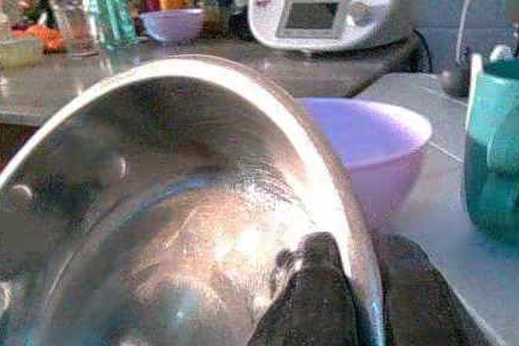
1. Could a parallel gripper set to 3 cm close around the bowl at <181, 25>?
no
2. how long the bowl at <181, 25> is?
12.5 cm
